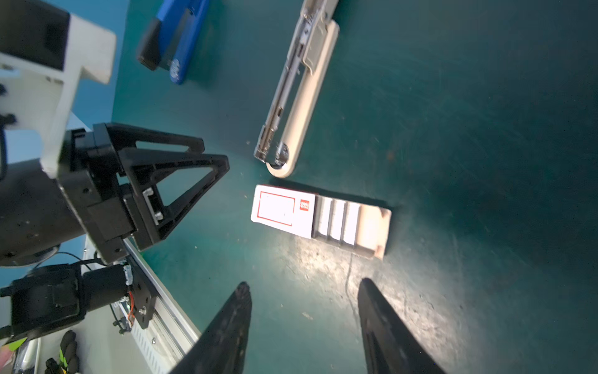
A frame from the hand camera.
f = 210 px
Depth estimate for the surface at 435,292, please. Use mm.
151
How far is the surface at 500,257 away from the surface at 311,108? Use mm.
179
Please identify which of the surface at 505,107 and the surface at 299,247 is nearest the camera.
surface at 505,107
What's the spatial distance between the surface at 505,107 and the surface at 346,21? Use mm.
146
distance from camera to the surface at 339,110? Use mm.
199
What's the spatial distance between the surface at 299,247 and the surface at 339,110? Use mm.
133
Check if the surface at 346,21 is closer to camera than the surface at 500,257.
No.
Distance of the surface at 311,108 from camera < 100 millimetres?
No.
